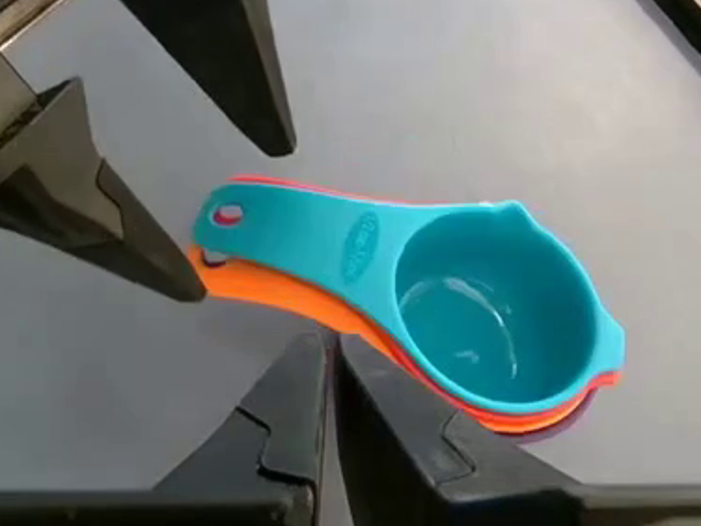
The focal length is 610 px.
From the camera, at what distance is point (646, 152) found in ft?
1.231

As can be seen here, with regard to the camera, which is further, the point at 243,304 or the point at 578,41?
the point at 578,41

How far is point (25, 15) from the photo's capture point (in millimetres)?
132

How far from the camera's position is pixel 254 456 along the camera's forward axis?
63 mm

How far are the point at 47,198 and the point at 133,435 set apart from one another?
114mm

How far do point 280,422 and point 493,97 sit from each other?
32.5 cm

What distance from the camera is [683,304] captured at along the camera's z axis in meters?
0.323

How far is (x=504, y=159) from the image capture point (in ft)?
1.117

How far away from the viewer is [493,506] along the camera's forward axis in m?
0.048

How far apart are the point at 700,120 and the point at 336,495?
1.094ft

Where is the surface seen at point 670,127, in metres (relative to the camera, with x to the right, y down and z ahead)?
(0.193, -0.082, 0.392)

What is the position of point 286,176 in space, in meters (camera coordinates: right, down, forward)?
(-0.032, -0.042, 0.294)

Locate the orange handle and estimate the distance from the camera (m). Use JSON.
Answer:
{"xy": [233, 280], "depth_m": 0.199}

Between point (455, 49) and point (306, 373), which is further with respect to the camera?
point (455, 49)

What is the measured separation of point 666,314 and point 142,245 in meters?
0.264

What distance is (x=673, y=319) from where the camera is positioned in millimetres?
317

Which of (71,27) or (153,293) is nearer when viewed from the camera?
(153,293)

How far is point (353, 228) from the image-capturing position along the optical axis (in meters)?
0.199
